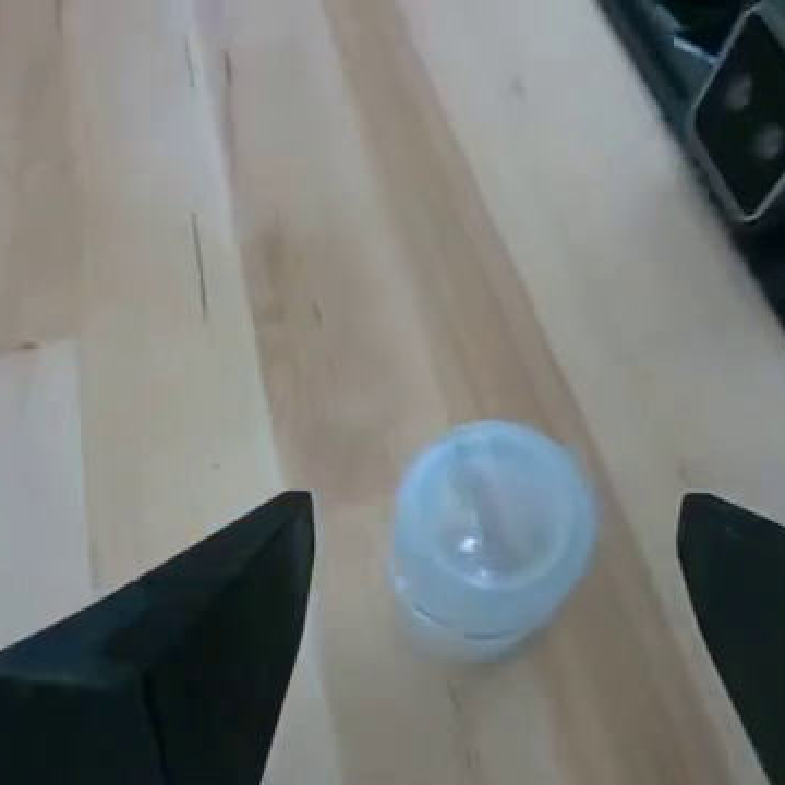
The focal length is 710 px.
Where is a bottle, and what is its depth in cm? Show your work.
Position in the image: (496, 500)
Edge pixels: (394, 531), (592, 551)
Apparent span = √((592 - 394)² + (551 - 531)²) = 199 px
True span ≈ 3.3 cm
Distance from the camera = focal length × true span / apparent span = 710 × 3.3 / 199 = 11.8 cm
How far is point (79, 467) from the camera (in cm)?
17.9
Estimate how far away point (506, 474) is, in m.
0.119
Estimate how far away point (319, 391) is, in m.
0.191
